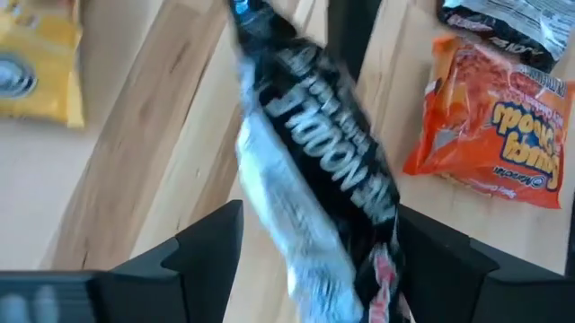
On screen, must the yellow packet at <40, 32> move down or up to reach the dark packet at <320, 187>?
down
relative to the dark packet at <320, 187>, is the yellow packet at <40, 32> left or right in the picture?
left
The gripper won't move. Which way, right or left in this image, does the red-orange packet at <498, 108> have to travel to get in line with it?
left
If the robot picked up the black packet at <322, 140> and set it down at the yellow packet at <40, 32>, would the object move farther from the camera or closer to the camera?
farther
Would a person carrying the black packet at <322, 140> over to the red-orange packet at <498, 108> have to move it toward the right or the left side of the photo?
right
